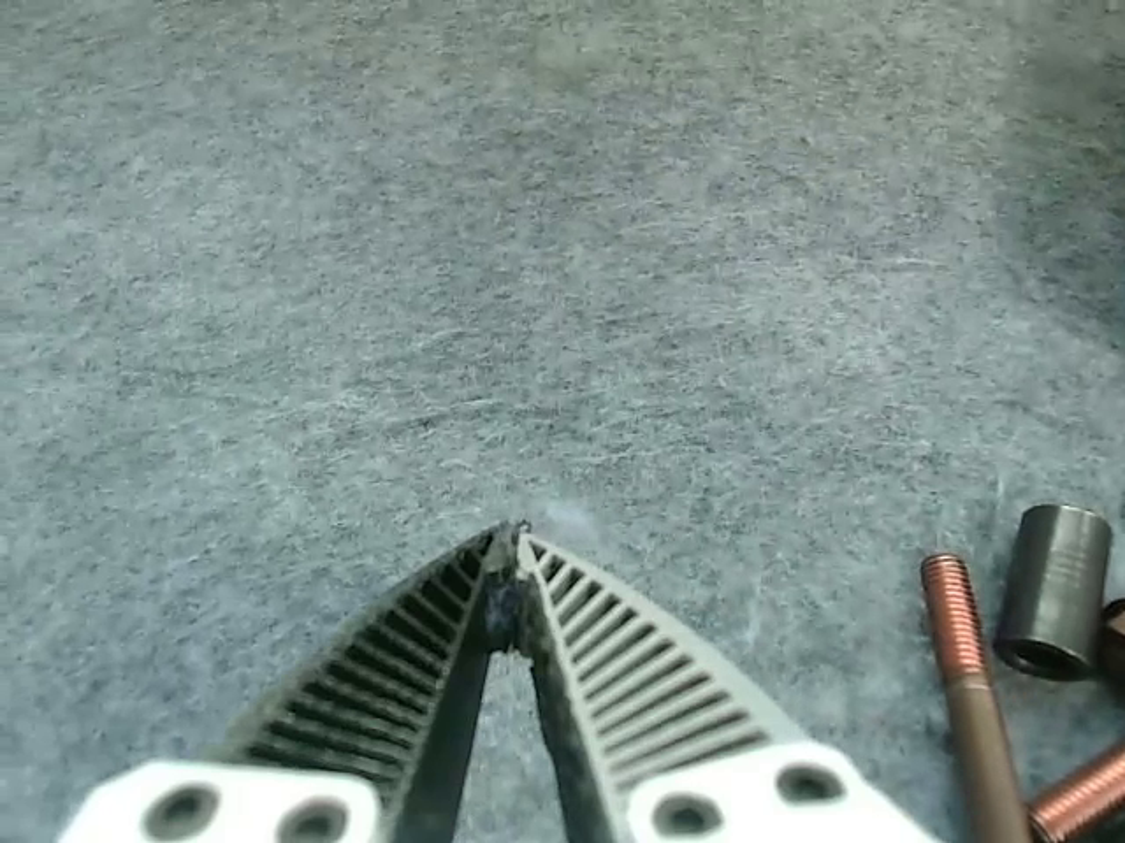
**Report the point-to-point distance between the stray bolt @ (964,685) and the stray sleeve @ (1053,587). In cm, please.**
2.8 centimeters

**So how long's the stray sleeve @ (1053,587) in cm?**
3.7 centimeters

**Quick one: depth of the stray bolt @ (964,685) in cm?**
16.1 centimeters

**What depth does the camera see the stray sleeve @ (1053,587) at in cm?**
16.4 centimeters

